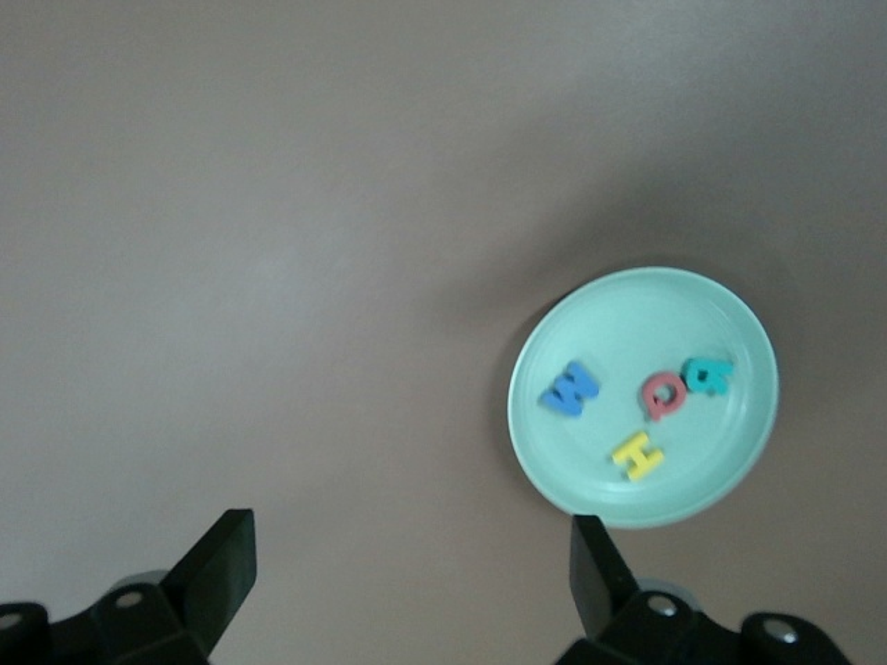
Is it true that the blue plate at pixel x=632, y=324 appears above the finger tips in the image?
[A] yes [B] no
A
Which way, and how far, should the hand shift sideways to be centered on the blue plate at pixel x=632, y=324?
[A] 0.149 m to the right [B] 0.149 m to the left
A
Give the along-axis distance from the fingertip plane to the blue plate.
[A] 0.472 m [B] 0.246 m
B
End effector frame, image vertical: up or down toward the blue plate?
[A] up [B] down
A
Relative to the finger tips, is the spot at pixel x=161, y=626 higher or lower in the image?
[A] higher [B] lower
B
